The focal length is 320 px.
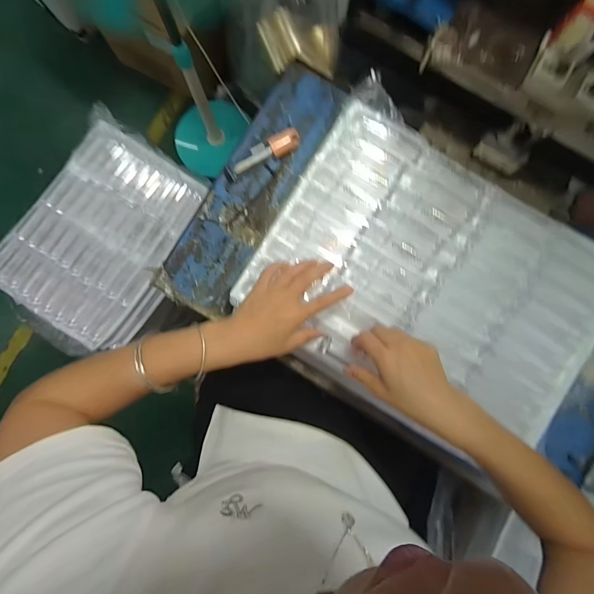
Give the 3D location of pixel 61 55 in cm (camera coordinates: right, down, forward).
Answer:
(-85.0, -87.5, 110.8)

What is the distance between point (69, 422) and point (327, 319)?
0.28 meters

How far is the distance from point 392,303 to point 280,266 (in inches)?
5.82

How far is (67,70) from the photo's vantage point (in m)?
1.13

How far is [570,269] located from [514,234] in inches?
3.06

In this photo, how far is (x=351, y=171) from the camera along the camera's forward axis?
0.39m

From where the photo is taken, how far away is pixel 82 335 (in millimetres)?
665

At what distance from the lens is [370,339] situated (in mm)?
359

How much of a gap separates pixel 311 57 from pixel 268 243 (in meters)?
0.36

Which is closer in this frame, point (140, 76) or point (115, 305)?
point (115, 305)

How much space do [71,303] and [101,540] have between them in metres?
0.64

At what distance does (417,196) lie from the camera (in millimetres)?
394

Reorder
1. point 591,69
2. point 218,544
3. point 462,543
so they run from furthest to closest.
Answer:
point 462,543
point 591,69
point 218,544

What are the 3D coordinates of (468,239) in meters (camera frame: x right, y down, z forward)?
(0.220, -0.075, 0.398)

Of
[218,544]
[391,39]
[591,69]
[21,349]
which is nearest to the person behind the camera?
[218,544]

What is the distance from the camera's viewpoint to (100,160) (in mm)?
684

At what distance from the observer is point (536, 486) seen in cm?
29.3

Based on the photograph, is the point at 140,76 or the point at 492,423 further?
the point at 140,76

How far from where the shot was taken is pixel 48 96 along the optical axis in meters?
1.15

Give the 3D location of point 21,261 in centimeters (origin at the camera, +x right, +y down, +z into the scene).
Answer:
(-57.3, -7.7, 66.7)

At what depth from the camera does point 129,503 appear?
0.19m

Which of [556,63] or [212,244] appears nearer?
[556,63]

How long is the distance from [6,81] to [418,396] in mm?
1685
